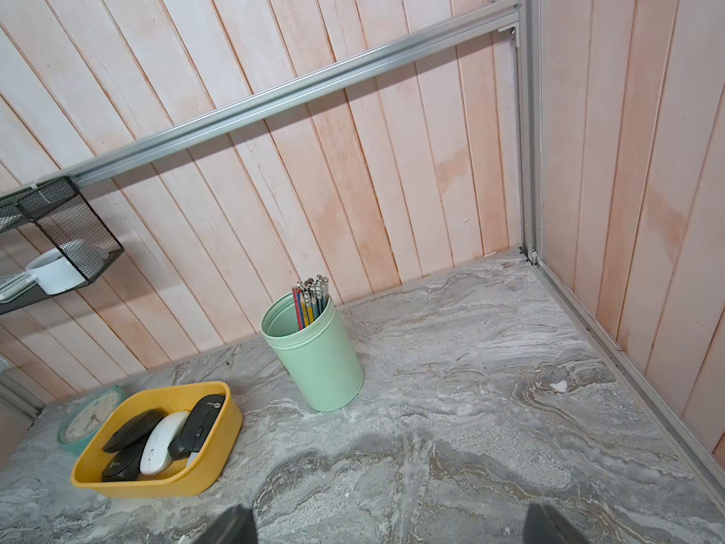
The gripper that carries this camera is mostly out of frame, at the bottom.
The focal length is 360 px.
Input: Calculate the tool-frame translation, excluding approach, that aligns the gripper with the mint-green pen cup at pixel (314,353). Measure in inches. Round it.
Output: 5 inches to the left and 7 inches down
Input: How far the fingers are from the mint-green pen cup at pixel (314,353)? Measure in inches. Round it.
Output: 17 inches
